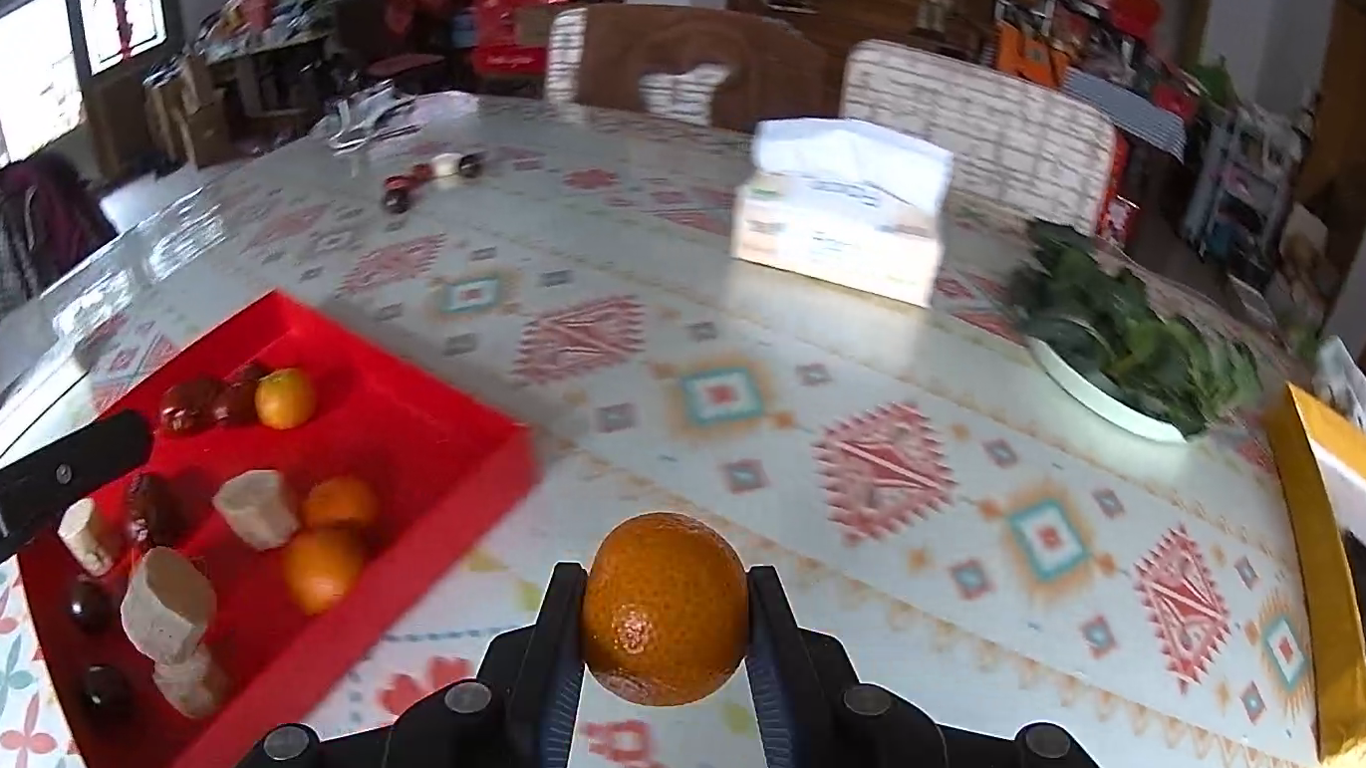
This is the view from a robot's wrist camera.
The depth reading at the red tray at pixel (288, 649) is 168 millimeters.
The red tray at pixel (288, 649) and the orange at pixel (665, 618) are 151 millimeters apart.
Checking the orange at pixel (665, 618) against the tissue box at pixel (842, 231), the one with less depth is the orange.
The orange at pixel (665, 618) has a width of 29 millimeters.
